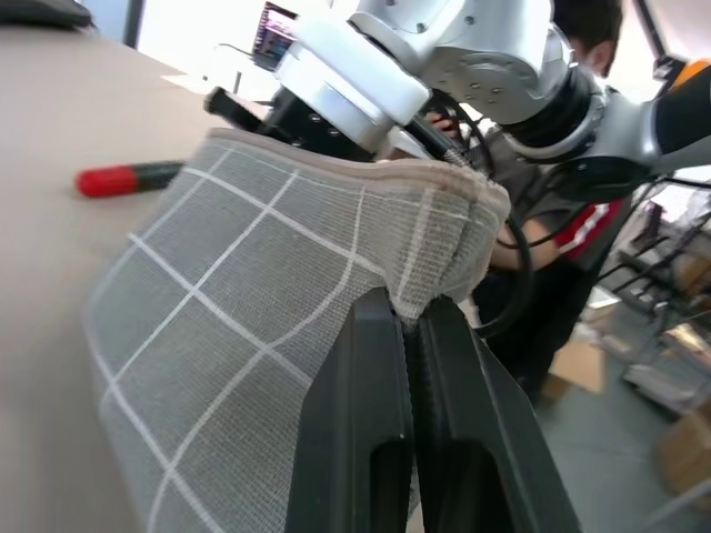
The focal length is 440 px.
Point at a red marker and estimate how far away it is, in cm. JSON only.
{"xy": [129, 178], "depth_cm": 29.5}
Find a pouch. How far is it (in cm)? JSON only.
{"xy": [279, 290], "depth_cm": 12.6}
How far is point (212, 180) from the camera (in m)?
0.17
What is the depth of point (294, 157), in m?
0.15
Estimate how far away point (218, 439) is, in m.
0.11
